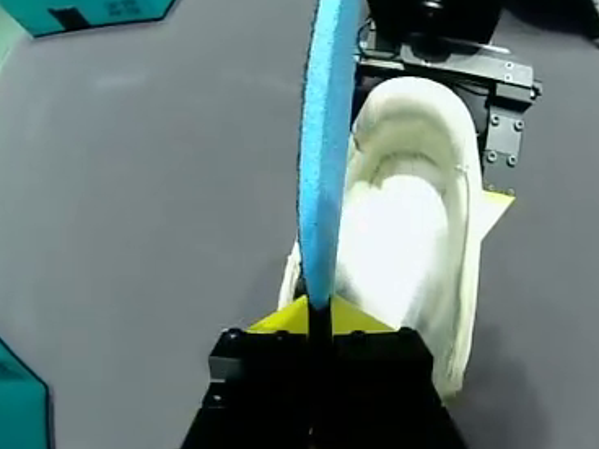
(1) From this vantage point, how far off is the spot at (415, 83)? Say it as you would aloud.
Solution: Eleven centimetres
(2) From this vantage point, how far off is the spot at (201, 308)? Say it as you would aloud.
Solution: Twenty-four centimetres
(3) From this vantage point, how far off is the spot at (528, 319)? Say it as you would aloud.
Solution: Nineteen centimetres
(4) From this vantage point, how far off is the spot at (83, 139)? Say it as you would aloud.
Solution: Twenty-nine centimetres
(5) From this vantage point, how far off is the spot at (560, 126)? Say it as you would aloud.
Solution: Twenty-one centimetres
(6) From this vantage point, how far off is the spot at (194, 370)? Say it as you would aloud.
Solution: Twenty-three centimetres
